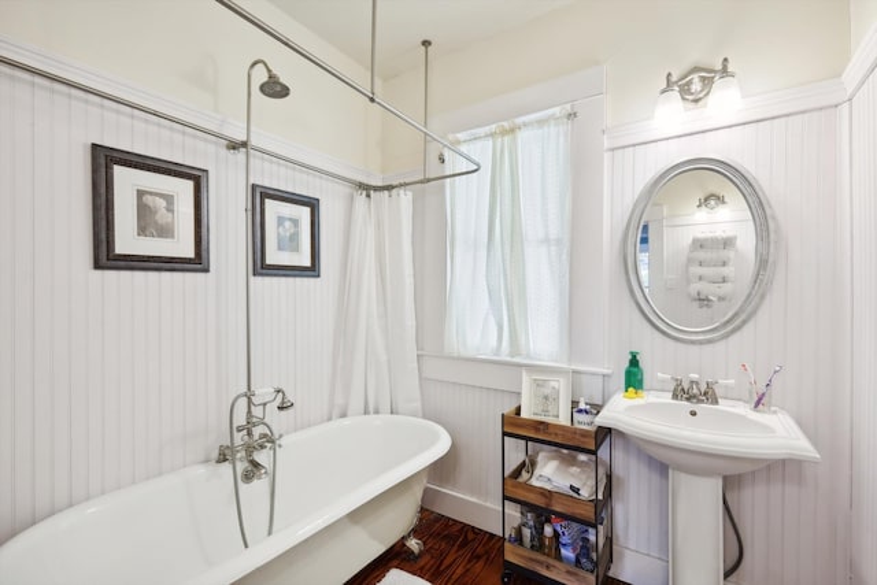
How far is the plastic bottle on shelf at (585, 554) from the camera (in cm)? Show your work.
Opposite edges: (587, 536), (586, 571)
Actual size across the line of sight: about 14.6 cm
Size in pixels = sqrt((587 - 586)^2 + (571 - 536)^2) = 35 px
Focal length: about 400 px
Depth = focal length * actual size / size in pixels = 400 * 14.6 / 35 = 166.9 cm
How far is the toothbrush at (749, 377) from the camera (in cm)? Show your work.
Opposite edges: (744, 362), (755, 396)
Actual size across the line of sight: about 14.3 cm
Size in pixels = sqrt((755 - 744)^2 + (396 - 362)^2) = 36 px
Depth = focal length * actual size / size in pixels = 400 * 14.3 / 36 = 158.9 cm
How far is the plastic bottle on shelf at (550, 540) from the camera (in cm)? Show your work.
Opposite edges: (548, 522), (551, 557)
Actual size across the line of sight: about 15.8 cm
Size in pixels = sqrt((551 - 548)^2 + (557 - 522)^2) = 35 px
Depth = focal length * actual size / size in pixels = 400 * 15.8 / 35 = 180.6 cm
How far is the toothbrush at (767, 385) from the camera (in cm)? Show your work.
Opposite edges: (779, 365), (755, 410)
Actual size across the line of sight: about 19.7 cm
Size in pixels = sqrt((779 - 755)^2 + (410 - 365)^2) = 51 px
Depth = focal length * actual size / size in pixels = 400 * 19.7 / 51 = 154.5 cm
